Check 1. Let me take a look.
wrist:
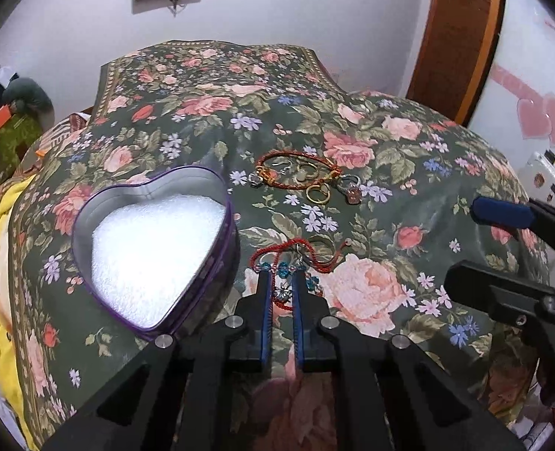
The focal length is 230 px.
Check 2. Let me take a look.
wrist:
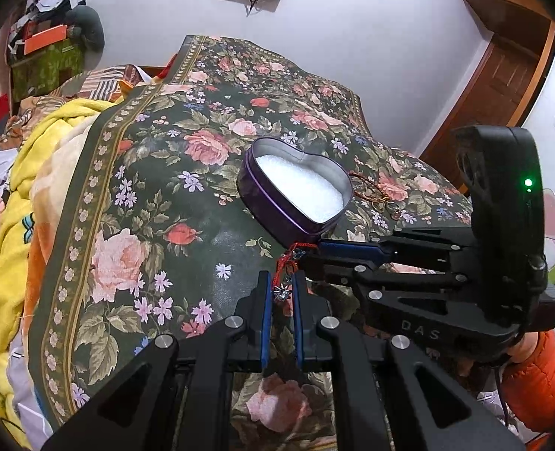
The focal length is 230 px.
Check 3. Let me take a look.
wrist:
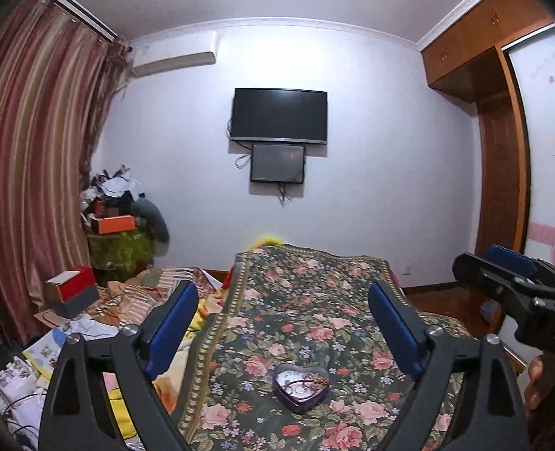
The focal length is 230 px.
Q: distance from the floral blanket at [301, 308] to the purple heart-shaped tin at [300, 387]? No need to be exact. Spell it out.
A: Three hundred twenty-nine millimetres
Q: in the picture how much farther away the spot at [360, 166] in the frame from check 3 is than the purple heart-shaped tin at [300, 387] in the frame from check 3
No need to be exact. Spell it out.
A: One thousand three hundred eighty-eight millimetres
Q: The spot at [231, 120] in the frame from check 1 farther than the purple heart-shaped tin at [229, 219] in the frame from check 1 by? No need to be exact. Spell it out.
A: Eighty-two millimetres
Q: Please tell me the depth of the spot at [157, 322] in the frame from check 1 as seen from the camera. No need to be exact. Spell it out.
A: Seventy-five millimetres
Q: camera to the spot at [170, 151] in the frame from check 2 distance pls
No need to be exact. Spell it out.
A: One hundred ninety-two millimetres
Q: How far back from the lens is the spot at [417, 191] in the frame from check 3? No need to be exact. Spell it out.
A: One thousand seven hundred twenty-seven millimetres
